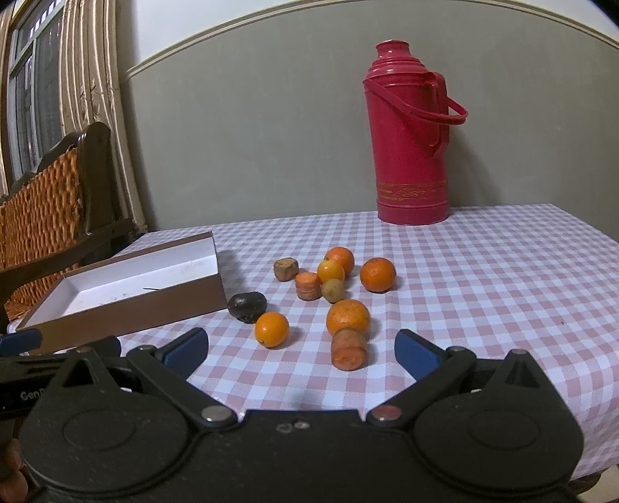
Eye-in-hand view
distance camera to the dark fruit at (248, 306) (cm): 28.8
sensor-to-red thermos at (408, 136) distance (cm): 44.8
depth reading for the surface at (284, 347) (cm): 25.5
